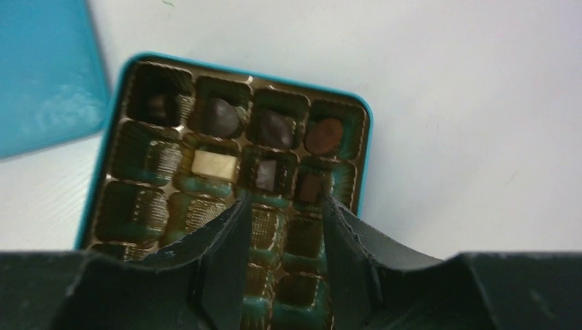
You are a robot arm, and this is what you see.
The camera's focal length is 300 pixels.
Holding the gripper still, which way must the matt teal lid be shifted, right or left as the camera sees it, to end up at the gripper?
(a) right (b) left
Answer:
(a) right
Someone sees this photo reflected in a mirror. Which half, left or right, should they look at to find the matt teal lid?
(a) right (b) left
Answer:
(a) right
